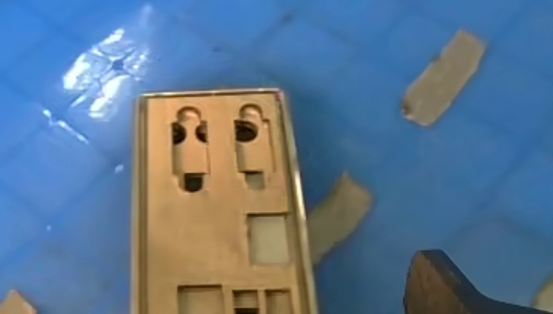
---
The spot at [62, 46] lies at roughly 25.1cm from the camera.
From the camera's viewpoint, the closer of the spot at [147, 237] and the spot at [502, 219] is the spot at [147, 237].
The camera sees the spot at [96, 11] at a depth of 26.2cm.
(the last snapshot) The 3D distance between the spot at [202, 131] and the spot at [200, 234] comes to 3.8cm.
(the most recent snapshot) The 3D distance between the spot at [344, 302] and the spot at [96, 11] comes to 15.2cm.
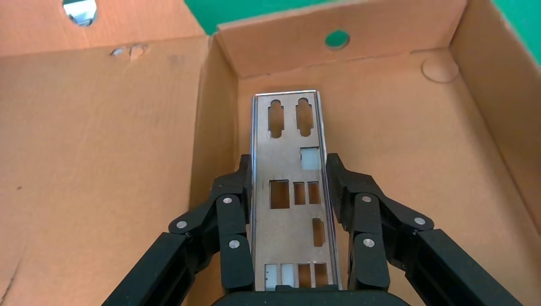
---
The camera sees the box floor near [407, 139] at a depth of 19.4cm.
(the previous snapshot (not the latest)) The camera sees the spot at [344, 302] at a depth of 19.6cm.
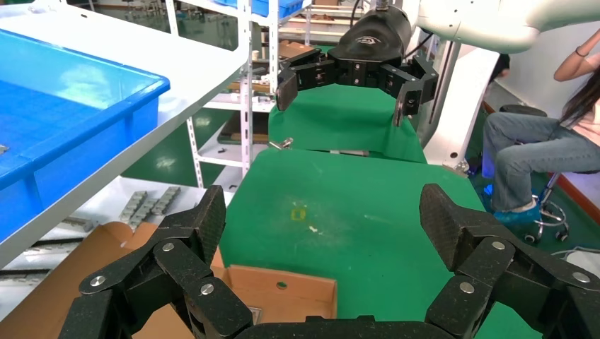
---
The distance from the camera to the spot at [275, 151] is 91.4cm.
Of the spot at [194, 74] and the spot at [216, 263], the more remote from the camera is the spot at [194, 74].
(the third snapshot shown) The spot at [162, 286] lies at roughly 10.2cm from the camera.
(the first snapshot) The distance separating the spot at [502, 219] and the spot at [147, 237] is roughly 11.0cm.
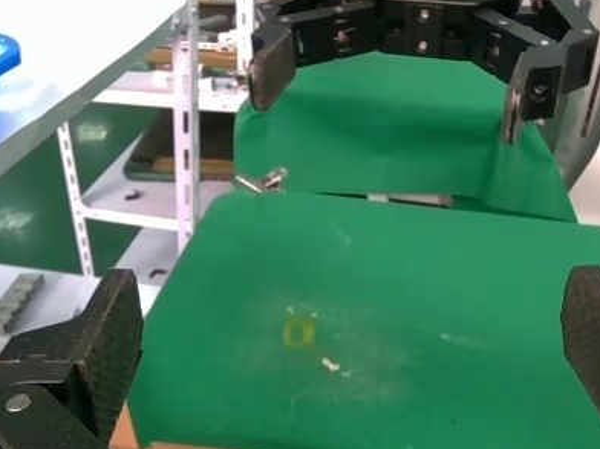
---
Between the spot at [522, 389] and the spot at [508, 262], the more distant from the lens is the spot at [508, 262].
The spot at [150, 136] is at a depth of 210.3cm.
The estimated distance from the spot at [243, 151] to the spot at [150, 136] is 77.9cm.
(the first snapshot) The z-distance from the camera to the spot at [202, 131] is 20.7cm.
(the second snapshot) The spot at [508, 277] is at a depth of 14.8cm.
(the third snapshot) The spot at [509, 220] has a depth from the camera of 197.7cm.
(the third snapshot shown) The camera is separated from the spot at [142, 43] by 65.5cm.
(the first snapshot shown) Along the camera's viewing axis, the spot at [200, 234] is 18.3cm out.
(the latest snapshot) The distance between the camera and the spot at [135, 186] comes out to 189.9cm.
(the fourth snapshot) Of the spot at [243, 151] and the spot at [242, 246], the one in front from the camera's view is the spot at [242, 246].
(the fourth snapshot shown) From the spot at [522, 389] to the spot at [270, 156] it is 88.7cm.
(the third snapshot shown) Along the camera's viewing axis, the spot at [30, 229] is 25.3cm out.
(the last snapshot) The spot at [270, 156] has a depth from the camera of 141.7cm.
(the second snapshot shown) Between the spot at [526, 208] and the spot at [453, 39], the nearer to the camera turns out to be the spot at [526, 208].
